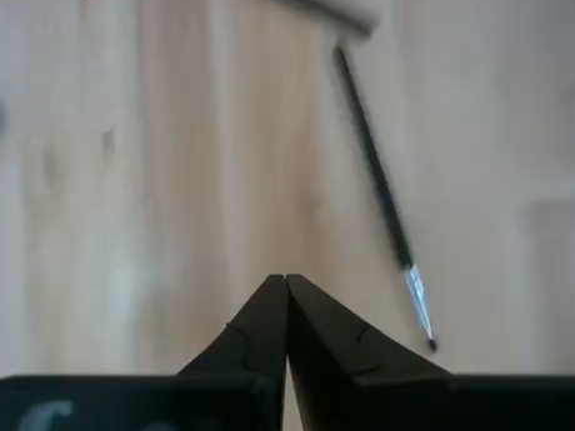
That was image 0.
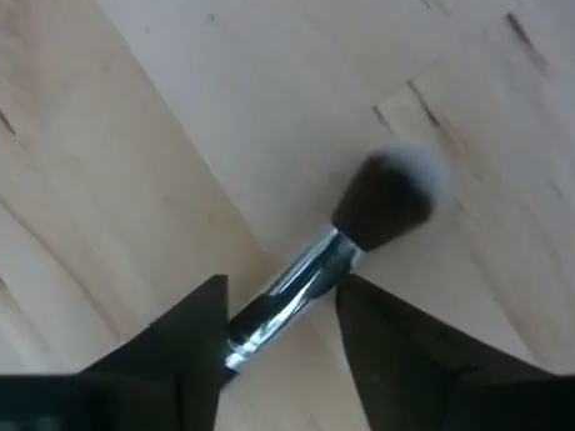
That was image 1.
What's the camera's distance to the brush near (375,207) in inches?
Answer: It's 4 inches away.
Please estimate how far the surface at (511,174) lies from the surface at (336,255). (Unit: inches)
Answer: Best guess: 2 inches.
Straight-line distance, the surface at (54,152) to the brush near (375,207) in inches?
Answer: It's about 3 inches.
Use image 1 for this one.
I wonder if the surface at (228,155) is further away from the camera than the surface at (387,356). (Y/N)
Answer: Y
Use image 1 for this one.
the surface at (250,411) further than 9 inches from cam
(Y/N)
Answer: N
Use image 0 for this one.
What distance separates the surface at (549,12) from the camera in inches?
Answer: Close to 8 inches.
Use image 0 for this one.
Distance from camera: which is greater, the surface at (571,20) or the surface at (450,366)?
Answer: My answer is the surface at (571,20).
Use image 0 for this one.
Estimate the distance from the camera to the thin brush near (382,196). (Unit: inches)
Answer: Looks like 7 inches.
